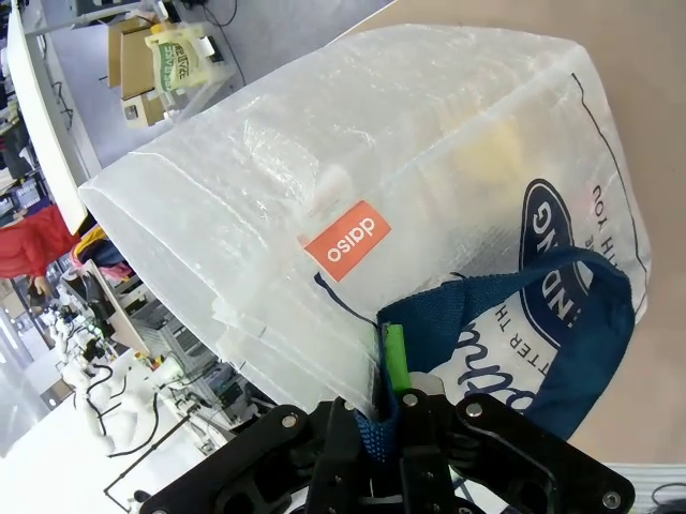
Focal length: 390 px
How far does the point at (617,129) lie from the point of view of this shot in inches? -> about 9.2 in
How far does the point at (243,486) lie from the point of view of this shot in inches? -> about 3.1 in
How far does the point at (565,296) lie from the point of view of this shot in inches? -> about 6.5 in
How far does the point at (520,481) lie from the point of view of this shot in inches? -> about 3.1 in
